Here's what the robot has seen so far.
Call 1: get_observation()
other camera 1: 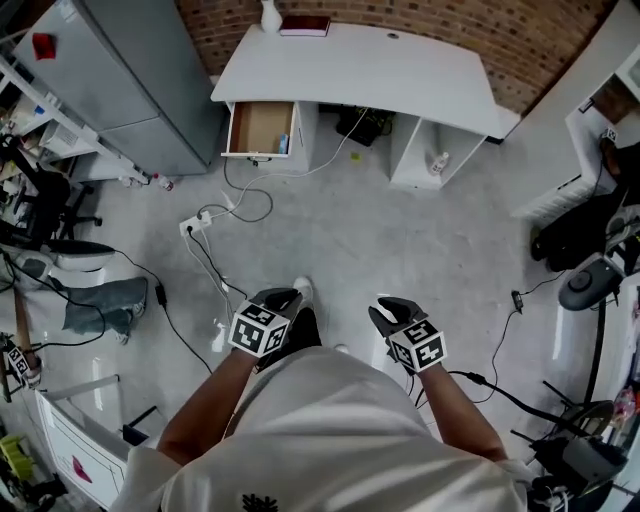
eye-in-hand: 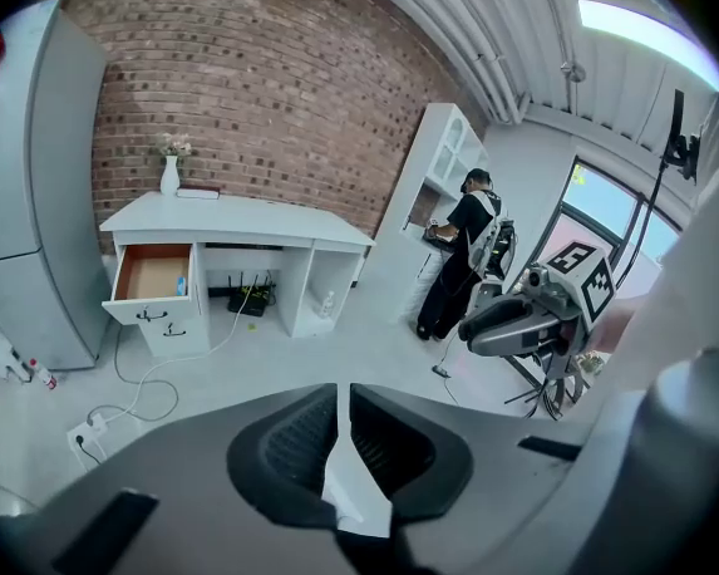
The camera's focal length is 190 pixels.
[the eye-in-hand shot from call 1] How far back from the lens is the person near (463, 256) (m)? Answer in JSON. {"estimate_m": 1.50}
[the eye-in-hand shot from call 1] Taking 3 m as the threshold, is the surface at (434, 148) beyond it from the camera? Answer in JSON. {"estimate": false}
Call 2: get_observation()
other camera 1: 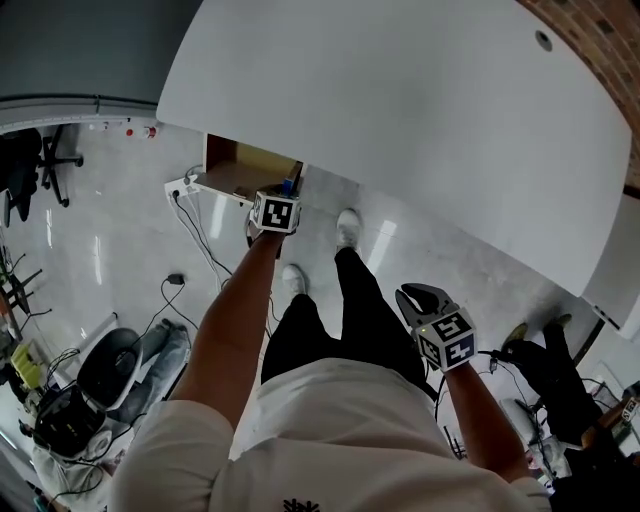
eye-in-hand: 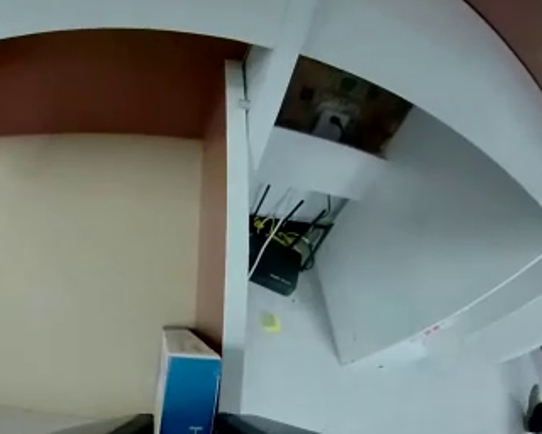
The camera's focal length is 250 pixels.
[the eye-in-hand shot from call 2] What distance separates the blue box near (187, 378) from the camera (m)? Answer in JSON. {"estimate_m": 0.08}
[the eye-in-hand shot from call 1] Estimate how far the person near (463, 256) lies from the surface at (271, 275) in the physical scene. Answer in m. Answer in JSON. {"estimate_m": 1.61}
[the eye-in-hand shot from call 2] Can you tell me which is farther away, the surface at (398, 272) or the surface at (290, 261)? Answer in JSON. {"estimate": "surface at (290, 261)"}
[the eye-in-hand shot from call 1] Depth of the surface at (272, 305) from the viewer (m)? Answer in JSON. {"estimate_m": 1.51}
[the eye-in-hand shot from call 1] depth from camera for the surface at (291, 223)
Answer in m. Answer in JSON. {"estimate_m": 0.93}
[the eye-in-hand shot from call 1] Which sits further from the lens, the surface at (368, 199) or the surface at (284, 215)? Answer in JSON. {"estimate": "surface at (368, 199)"}
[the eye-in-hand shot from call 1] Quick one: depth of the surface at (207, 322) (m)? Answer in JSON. {"estimate_m": 0.98}
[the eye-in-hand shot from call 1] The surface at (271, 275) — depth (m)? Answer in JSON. {"estimate_m": 1.48}
